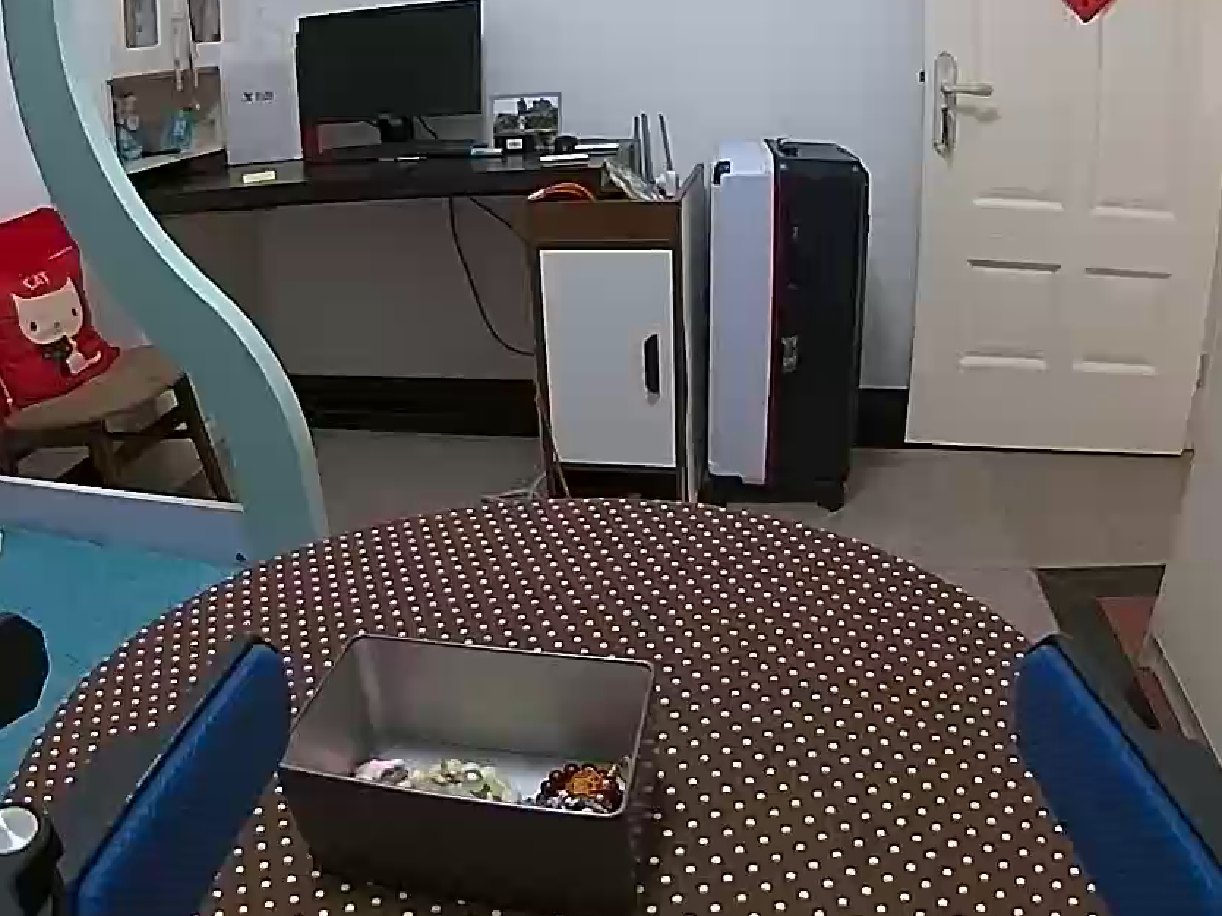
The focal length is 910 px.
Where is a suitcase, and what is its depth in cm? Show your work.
Position in the image: (785, 205)
Endpoints: (709, 320), (861, 327)
Span in pixels = √((861 - 709)² + (327 - 320)²) = 152 px
Actual span ≈ 32.1 cm
Distance from the camera = focal length · actual span / span in pixels = 910 · 32.1 / 152 = 192.2 cm
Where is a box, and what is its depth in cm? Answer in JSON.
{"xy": [524, 714], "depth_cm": 39.1}
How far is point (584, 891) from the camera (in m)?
0.305
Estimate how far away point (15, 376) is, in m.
1.586
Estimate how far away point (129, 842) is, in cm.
7.1
